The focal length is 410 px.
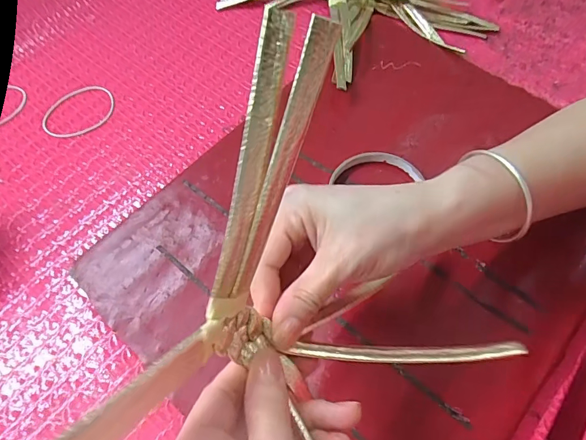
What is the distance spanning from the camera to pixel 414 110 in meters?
0.376

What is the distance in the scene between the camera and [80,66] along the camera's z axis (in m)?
0.456

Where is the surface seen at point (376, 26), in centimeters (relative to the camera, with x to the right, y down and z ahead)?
(8.9, -20.5, 43.6)

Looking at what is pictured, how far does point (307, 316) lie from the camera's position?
19.6 centimetres

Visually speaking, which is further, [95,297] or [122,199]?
[122,199]

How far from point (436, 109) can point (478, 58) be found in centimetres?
10.7

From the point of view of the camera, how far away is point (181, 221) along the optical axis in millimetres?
333

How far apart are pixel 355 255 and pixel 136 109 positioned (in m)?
0.324

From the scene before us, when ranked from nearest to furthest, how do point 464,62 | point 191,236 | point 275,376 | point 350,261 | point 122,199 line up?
point 275,376 < point 350,261 < point 191,236 < point 122,199 < point 464,62

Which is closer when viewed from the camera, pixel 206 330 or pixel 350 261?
pixel 206 330

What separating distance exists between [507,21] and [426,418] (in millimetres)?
423

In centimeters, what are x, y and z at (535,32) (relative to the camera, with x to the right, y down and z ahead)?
(26.3, -20.3, 44.5)

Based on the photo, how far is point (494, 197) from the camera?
0.216 metres

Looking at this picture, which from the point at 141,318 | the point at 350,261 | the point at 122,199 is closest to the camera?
the point at 350,261

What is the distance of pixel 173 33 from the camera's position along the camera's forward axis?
477mm

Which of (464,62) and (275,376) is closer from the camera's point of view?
(275,376)

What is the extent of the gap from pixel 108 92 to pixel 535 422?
47.3cm

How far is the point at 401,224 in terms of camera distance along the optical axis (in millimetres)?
196

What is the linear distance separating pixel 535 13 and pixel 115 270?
0.505 meters

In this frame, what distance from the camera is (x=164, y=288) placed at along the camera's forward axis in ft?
1.005

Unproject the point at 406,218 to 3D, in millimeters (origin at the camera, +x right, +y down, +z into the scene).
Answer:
(54, -1, 197)

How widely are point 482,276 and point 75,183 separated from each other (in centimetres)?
35.8

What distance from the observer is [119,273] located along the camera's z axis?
313mm
